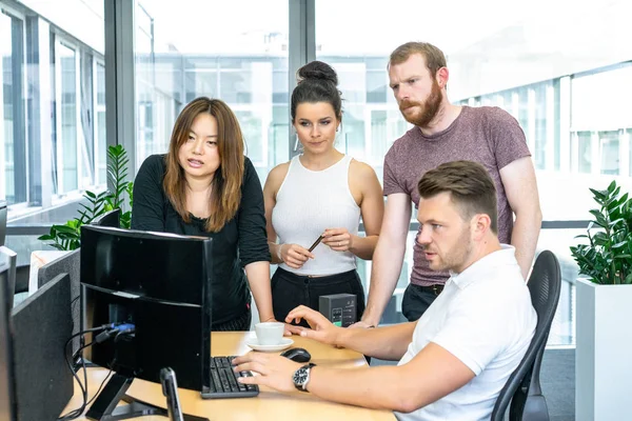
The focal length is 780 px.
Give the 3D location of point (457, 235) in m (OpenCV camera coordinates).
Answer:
(0.36, 0.06, 2.00)

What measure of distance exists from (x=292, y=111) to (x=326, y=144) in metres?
0.19

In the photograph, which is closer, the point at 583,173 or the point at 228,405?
the point at 228,405

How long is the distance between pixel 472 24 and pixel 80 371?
3651mm

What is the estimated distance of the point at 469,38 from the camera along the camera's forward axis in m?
5.04

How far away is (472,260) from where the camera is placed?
200cm

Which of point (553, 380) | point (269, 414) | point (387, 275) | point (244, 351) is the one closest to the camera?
point (269, 414)

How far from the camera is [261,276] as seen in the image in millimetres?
2672

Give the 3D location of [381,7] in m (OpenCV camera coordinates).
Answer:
(0.42, -1.29, 4.98)

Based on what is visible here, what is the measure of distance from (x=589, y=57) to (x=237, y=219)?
3.37 m

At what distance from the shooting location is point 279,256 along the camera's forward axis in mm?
2984

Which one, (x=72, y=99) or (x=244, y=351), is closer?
(x=244, y=351)

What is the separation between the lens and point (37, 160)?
491cm

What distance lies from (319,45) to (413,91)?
2386 mm

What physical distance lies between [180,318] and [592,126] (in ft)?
13.4

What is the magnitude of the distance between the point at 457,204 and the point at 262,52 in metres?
3.25

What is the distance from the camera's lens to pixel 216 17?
16.3 feet

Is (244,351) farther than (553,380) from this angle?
No

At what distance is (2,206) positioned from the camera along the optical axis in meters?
2.50

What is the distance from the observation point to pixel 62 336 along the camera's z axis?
5.92ft

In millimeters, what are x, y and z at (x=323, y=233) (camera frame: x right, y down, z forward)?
(30, 85, 2936)

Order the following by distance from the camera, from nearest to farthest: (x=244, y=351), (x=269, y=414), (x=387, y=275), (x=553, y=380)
1. (x=269, y=414)
2. (x=244, y=351)
3. (x=387, y=275)
4. (x=553, y=380)

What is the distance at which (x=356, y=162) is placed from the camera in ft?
10.2
